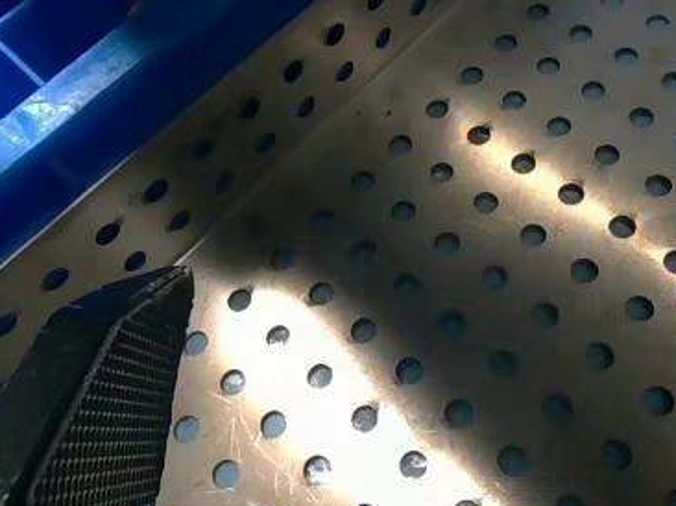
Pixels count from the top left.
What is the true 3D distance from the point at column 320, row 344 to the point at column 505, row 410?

0.051 metres

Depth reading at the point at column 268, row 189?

0.219 metres

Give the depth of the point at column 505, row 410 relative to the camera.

0.179 metres

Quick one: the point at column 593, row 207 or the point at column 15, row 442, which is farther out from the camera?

The point at column 593, row 207

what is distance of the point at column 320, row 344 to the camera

0.196 metres

